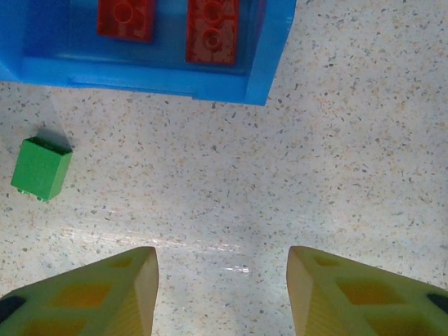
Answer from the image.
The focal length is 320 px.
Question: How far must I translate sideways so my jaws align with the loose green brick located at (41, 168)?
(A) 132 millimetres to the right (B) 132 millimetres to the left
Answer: B

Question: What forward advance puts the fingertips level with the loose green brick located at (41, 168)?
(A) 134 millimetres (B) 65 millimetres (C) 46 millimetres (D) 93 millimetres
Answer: A

